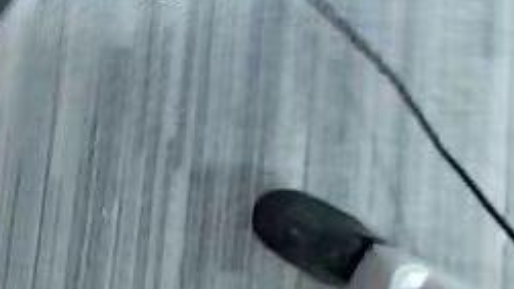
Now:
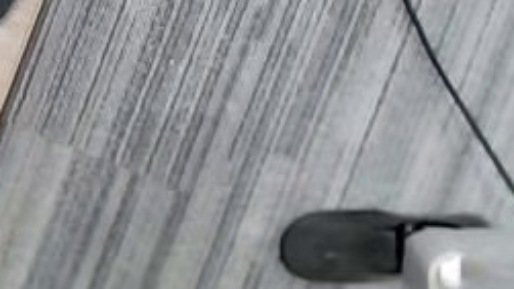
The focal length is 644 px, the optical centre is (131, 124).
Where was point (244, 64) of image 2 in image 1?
[174, 188]
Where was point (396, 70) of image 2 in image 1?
[312, 158]
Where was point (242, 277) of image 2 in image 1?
out of view
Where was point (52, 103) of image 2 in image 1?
[8, 272]
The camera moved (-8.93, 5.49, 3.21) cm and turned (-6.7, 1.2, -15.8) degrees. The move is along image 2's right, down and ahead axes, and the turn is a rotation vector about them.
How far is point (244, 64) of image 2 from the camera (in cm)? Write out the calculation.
Same point in image 1: (174, 188)
Lens distortion: small
Without the rotation = (174, 188) rotated by (6.7, -1.2, 15.8) degrees = (152, 121)
Parallax in x = 152 - 244 = -92 px
Pixels from centre = 152 - 131 = 21 px
Depth = (focal length · move right - pixels from centre · move ahead) / parallax = (644 · (-8.93) - 21 · 3.21) / (-92) = (-5750.92 - 67.41) / (-92) = -5818.33 / (-92) = 63.2 cm
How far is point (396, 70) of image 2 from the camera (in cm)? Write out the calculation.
Same point in image 1: (312, 158)
Lens distortion: small
Without the rotation = (312, 158) rotated by (6.7, -1.2, 15.8) degrees = (291, 129)
Parallax in x = 291 - 396 = -105 px
Pixels from centre = 291 - 131 = 160 px
Depth = (focal length · move right - pixels from centre · move ahead) / parallax = (644 · (-8.93) - 160 · 3.21) / (-105) = (-5750.92 - 513.6) / (-105) = -6264.52 / (-105) = 59.7 cm
